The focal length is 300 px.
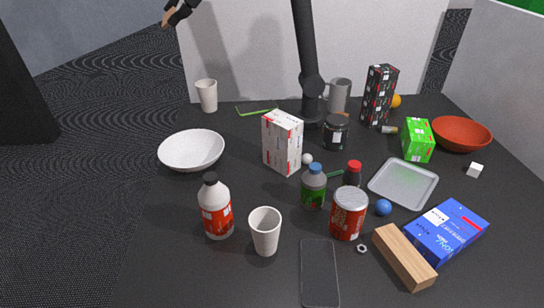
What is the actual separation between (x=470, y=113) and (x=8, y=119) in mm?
2573

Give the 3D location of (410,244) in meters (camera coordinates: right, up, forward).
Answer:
(0.290, -0.190, 0.620)

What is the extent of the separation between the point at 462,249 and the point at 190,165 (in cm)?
72.7

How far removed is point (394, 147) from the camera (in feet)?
3.113

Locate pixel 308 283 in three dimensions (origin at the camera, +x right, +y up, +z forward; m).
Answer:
(0.072, -0.257, 0.588)

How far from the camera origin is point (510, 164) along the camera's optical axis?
0.879m

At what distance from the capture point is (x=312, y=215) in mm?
735

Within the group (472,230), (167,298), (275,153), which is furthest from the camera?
(275,153)

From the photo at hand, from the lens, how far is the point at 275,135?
790mm

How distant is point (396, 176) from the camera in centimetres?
83.7

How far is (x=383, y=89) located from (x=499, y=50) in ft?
1.285

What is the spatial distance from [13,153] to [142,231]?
6.263 ft

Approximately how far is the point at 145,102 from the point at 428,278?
246.2 cm

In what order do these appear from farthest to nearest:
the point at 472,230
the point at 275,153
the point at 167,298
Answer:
the point at 275,153
the point at 472,230
the point at 167,298

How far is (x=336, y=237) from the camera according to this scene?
2.214ft

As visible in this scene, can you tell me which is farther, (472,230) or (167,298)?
(472,230)

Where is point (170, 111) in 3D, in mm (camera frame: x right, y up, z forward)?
(-820, 344, 2383)

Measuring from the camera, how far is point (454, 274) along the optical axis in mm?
609

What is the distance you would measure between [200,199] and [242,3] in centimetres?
88.0

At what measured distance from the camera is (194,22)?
1196 mm

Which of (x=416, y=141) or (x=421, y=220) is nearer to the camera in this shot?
(x=421, y=220)

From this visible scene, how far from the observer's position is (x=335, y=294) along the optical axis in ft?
1.871
